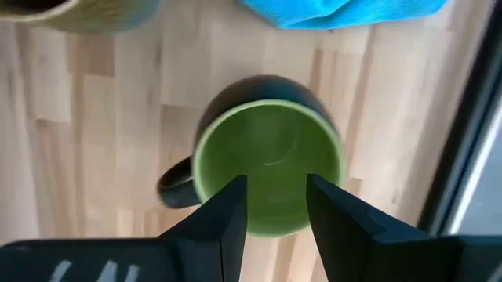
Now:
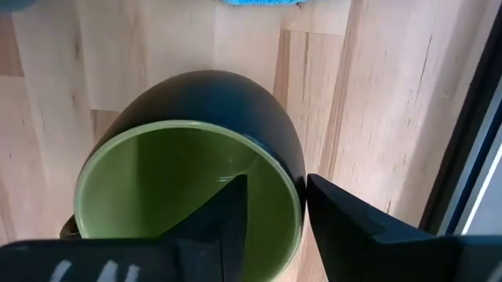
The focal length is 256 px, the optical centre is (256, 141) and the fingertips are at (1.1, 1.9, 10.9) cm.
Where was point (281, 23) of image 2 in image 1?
[316, 43]
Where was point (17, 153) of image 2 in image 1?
[98, 138]
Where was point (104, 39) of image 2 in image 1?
[180, 51]
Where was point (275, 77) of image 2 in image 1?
[310, 83]
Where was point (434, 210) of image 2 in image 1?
[432, 198]
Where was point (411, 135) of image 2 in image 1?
[414, 135]
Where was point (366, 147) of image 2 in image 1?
[379, 142]
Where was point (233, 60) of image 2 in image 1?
[278, 69]
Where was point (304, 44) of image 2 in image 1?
[333, 59]
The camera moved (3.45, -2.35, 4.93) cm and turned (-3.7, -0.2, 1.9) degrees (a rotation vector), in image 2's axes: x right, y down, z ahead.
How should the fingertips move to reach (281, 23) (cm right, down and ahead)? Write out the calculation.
Match in image 1: (316, 43)
Lens distortion: small
With the camera's turn undone = (316, 43) rotated by (3.7, 0.2, -1.9) degrees = (315, 21)
Parallax in x = 315 - 281 = 34 px
Pixels from centre = 315 - 256 = 59 px
Depth = (focal length * move right - pixels from centre * move ahead) / parallax = (256 * 3.45 - 59 * 4.93) / 34 = (883.2 - 290.87) / 34 = 592.33 / 34 = 17.4 cm
Right of the camera = (x - centre x) * depth / focal length = (281 - 256) * 17.4 / 256 = 1.7 cm
Down from the camera = (y - centre y) * depth / focal length = (23 - 141) * 17.4 / 256 = -8.0 cm
From the fingertips = (right, down, depth) - fingertips = (1.7, -8.0, 17.4) - (1.1, 1.9, 10.9) = (0.6, -9.9, 6.5) cm
Between the fingers? no
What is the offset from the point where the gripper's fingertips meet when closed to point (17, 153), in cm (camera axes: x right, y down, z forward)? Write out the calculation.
Match in image 1: (98, 138)
Lens distortion: small
With the camera's turn undone = (98, 138) rotated by (3.7, 0.2, -1.9) degrees = (99, 127)
Parallax in x = 99 - 17 = 82 px
Pixels from centre = 99 - 256 = -157 px
Depth = (focal length * move right - pixels from centre * move ahead) / parallax = (256 * 3.45 - (-157) * 4.93) / 82 = (883.2 - (-774.01)) / 82 = 1657.21 / 82 = 20.2 cm
Right of the camera ≈ -19.1 cm
Down from the camera ≈ 0.9 cm
From the fingertips = (right, down, depth) - fingertips = (-19.1, 0.9, 20.2) - (1.1, 1.9, 10.9) = (-20.2, -1.0, 9.3) cm
Between the fingers? no
